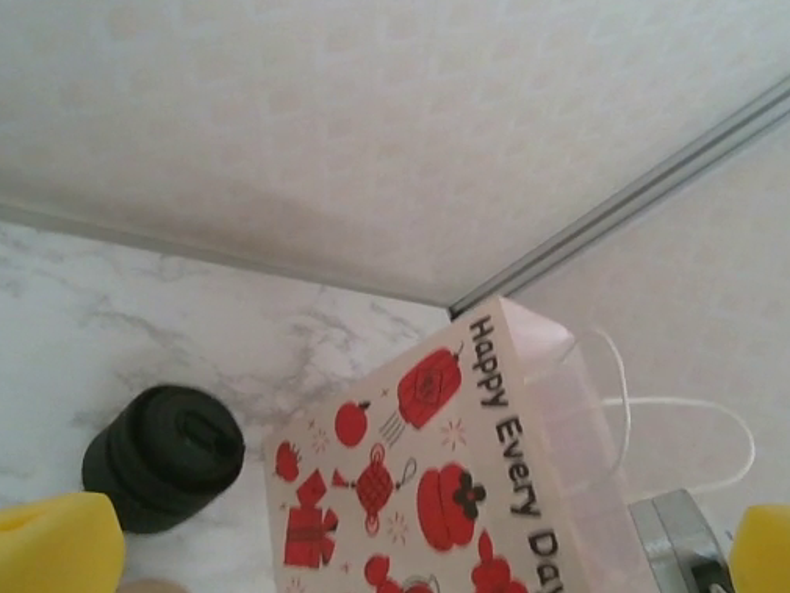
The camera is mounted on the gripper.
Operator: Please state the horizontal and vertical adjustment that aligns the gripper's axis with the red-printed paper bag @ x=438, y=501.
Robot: 0.006 metres right, then 0.220 metres down
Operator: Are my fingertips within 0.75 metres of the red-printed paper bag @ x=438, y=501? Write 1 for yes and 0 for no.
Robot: 1
